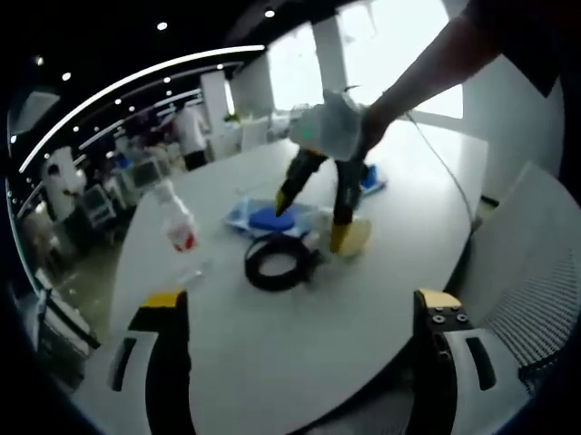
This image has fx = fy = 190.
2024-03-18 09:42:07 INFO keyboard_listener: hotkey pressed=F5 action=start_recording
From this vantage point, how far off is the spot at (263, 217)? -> 41.3 centimeters.
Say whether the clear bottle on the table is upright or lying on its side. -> upright
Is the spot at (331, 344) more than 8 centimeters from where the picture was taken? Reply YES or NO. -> YES.
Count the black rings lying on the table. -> There is one black ring on the table.
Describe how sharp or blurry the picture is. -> blurry, with soft detail
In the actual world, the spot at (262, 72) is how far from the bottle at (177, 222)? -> 509.6 centimeters.
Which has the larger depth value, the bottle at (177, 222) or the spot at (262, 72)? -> The spot at (262, 72).
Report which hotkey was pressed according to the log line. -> F5
